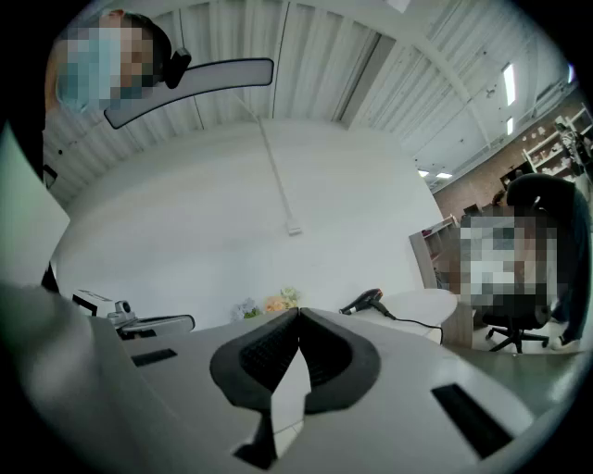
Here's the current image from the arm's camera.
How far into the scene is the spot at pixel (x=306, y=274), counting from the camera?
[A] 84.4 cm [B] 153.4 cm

A

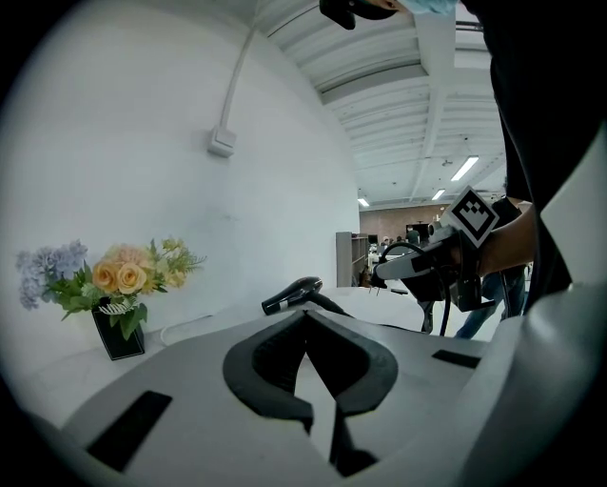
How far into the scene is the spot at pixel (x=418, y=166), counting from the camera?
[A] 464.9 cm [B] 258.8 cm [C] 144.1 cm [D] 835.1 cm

B

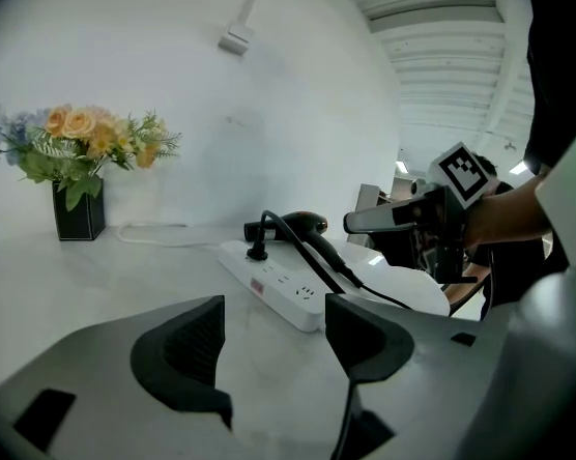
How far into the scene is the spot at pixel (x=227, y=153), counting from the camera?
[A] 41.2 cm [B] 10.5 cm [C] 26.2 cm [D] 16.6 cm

A

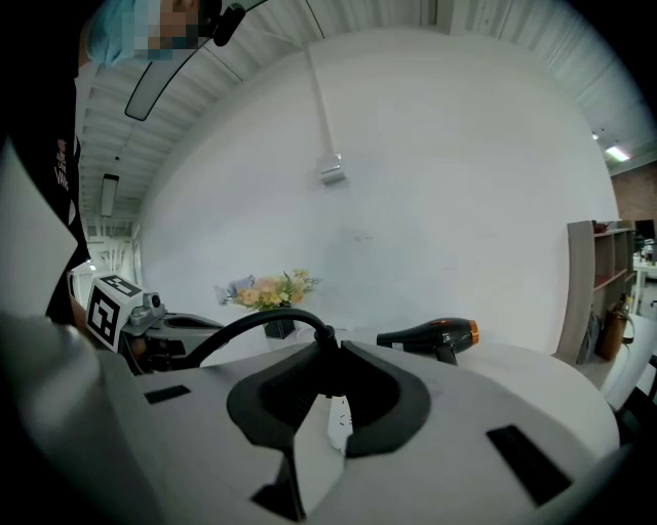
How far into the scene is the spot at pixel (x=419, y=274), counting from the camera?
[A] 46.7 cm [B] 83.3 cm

A

